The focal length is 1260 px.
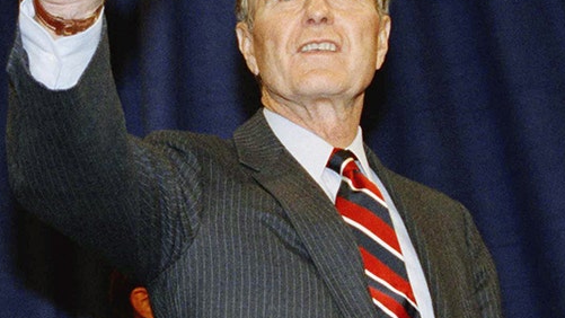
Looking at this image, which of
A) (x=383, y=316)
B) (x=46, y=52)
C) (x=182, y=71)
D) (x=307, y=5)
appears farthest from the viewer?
(x=182, y=71)

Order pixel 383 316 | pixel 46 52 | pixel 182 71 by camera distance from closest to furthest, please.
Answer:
pixel 46 52, pixel 383 316, pixel 182 71

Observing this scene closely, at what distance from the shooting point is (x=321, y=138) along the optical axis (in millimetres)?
2131

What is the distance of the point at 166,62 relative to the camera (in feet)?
11.0

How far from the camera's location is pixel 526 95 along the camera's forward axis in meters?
3.36

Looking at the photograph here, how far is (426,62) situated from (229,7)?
556 mm

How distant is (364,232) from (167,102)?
142 cm

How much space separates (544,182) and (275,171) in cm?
149

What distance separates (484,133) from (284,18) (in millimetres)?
1306

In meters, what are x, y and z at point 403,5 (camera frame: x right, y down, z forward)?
(0.33, -0.42, 3.50)

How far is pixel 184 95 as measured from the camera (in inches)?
130

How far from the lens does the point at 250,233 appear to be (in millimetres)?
1854

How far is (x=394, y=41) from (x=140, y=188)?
186cm

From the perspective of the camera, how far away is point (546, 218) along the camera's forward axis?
3285mm

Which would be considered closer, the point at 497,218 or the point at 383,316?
the point at 383,316

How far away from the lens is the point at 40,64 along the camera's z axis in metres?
1.54

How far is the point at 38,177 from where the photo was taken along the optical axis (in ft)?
5.19

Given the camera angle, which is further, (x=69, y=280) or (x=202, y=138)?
(x=69, y=280)

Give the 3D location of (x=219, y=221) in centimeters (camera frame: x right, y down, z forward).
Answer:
(-9, 9, 186)

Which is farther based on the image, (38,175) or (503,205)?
(503,205)

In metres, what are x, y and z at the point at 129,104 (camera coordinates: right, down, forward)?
(-0.42, -0.15, 3.42)

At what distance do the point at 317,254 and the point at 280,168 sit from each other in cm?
20

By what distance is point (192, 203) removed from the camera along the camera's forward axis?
187cm
